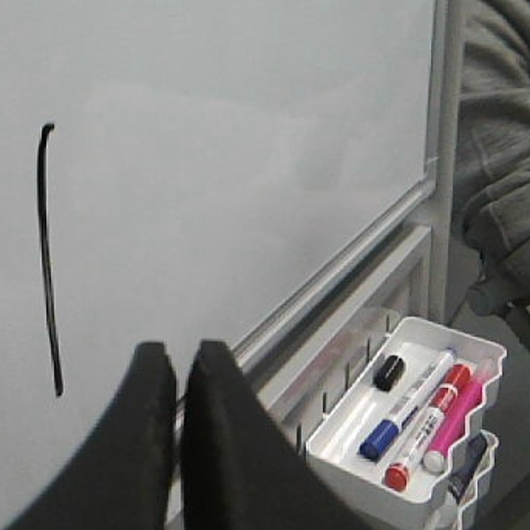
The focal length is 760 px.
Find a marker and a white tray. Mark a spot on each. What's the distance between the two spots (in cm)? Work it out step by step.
Marker: at (408, 404), depth ≈ 57.3 cm
White tray: at (354, 476), depth ≈ 49.6 cm
Gap across the image ≈ 6.3 cm
Depth gap = 57.3 − 49.6 = 7.7 cm
Straight-line distance = √(gap across the image² + depth gap²) = √(6.3² + 7.7²) = 9.9 cm
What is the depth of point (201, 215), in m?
0.356
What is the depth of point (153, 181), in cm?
32.0
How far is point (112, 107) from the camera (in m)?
0.290
